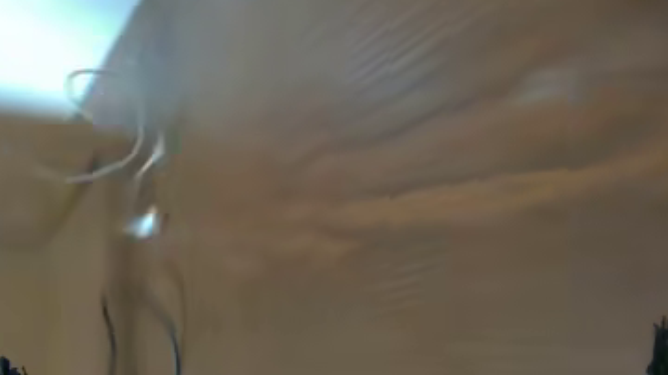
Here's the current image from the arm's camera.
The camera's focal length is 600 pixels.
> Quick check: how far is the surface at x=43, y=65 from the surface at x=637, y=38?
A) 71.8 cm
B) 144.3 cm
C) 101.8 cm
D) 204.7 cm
C
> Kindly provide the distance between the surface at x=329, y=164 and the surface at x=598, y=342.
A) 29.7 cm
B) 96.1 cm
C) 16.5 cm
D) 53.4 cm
C
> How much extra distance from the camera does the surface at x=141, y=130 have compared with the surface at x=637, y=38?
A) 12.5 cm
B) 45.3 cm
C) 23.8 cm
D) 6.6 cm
B
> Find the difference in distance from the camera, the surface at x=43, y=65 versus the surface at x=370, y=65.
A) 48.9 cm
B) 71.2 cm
B
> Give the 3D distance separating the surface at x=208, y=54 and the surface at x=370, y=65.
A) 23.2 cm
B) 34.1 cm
A
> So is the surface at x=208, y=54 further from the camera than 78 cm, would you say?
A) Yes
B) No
B
